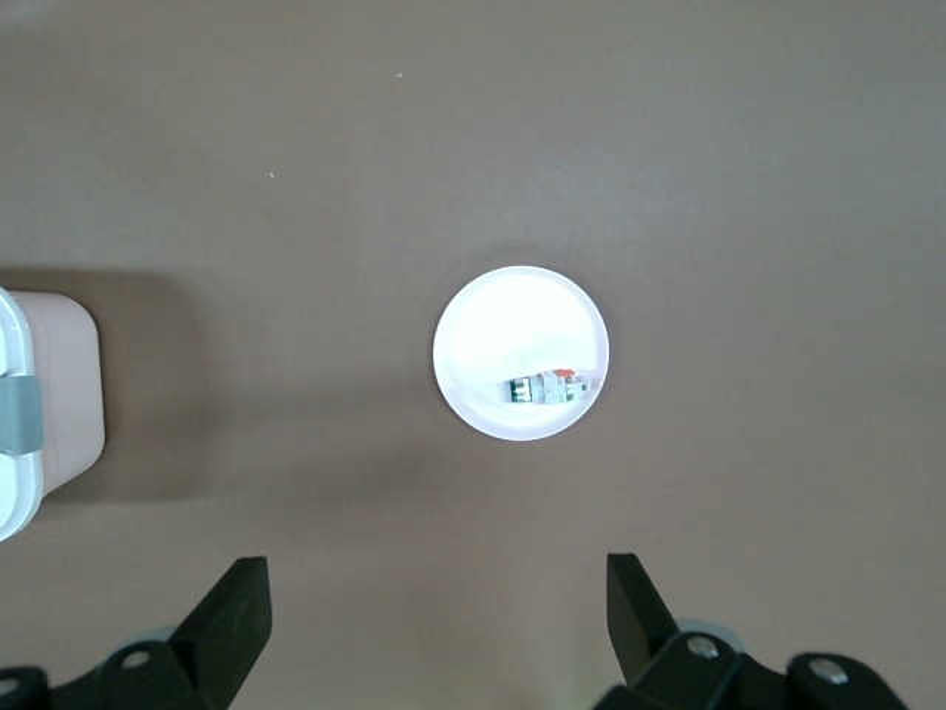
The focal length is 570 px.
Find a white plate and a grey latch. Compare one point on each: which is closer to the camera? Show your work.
White plate: at (521, 321), depth ≈ 61.2 cm
Grey latch: at (21, 403), depth ≈ 46.3 cm
Compare the depths: 46.3 < 61.2
Answer: grey latch
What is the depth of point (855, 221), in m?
0.605
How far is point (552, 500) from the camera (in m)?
0.638
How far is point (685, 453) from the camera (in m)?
0.633
